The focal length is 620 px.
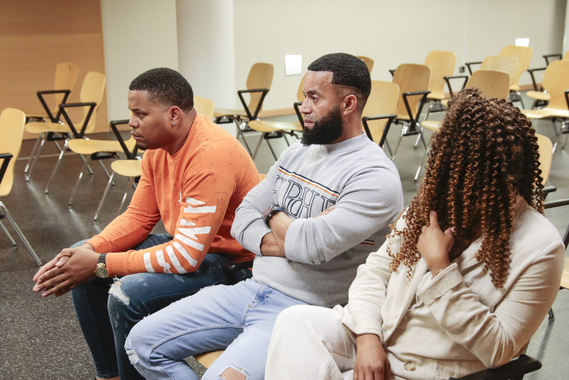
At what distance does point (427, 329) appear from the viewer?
53.6 inches

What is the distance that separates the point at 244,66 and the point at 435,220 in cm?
720

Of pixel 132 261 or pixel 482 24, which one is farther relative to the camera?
pixel 482 24

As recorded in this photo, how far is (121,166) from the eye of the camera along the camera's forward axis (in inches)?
160

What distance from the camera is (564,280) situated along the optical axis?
7.33 ft

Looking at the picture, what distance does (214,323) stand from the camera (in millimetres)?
1723

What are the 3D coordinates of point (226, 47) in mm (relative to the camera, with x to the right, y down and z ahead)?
(-569, -1393, 6107)

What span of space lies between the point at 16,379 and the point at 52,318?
1.74 ft

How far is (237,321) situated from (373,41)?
812 centimetres

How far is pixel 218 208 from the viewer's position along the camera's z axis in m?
1.92

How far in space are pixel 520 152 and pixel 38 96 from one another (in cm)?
495

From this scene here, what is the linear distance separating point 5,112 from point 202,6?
2.64 m

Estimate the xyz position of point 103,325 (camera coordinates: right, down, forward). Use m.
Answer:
(-0.60, 0.45, 2.05)

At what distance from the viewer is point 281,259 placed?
1.80 m

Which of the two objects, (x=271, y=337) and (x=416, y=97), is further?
(x=416, y=97)

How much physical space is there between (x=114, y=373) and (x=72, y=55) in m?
6.22

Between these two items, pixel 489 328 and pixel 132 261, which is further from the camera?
pixel 132 261

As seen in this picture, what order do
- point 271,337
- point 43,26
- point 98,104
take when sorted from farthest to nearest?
point 43,26, point 98,104, point 271,337

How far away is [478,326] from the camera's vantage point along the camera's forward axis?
123 cm

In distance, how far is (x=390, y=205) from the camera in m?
1.73

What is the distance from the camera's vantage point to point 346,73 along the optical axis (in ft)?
6.12

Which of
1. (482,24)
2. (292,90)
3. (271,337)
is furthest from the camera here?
(482,24)

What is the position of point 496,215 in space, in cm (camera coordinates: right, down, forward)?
(44, 5, 130)
